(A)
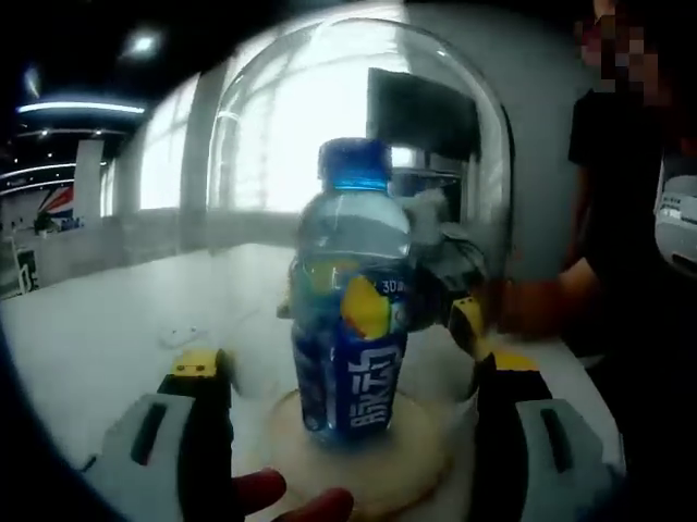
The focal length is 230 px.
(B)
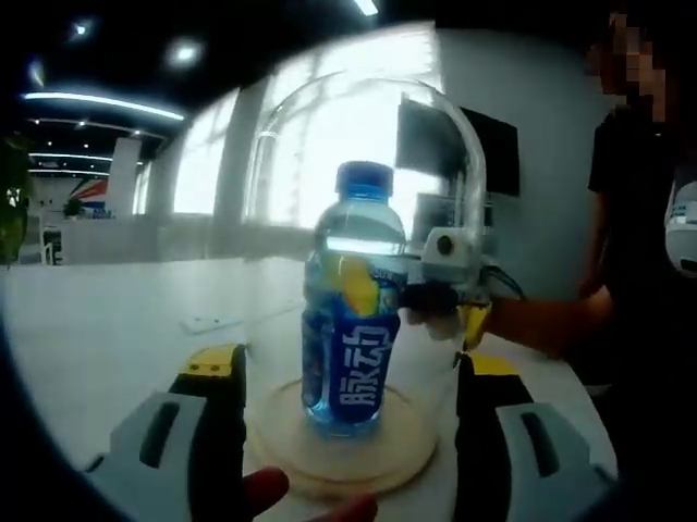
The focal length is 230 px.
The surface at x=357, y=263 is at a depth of 128mm.
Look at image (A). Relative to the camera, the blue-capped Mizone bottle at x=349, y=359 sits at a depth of 100mm.
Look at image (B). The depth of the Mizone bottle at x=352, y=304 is 127mm.
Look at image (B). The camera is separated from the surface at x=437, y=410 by 193mm.
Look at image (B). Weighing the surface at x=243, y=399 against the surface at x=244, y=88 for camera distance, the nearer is the surface at x=243, y=399.
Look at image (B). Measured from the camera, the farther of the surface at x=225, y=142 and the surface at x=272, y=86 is the surface at x=225, y=142.
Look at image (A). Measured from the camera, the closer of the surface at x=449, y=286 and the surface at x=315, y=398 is the surface at x=315, y=398.
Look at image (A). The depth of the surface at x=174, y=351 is 226mm.
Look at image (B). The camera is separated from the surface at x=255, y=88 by 2195mm.
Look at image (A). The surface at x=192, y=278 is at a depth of 543mm.
